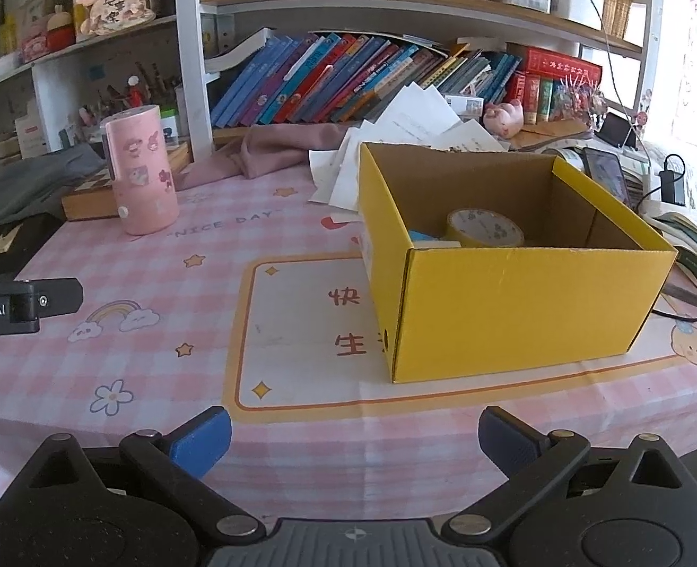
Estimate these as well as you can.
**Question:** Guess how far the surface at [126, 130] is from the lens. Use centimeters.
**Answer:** About 40.3 centimeters.

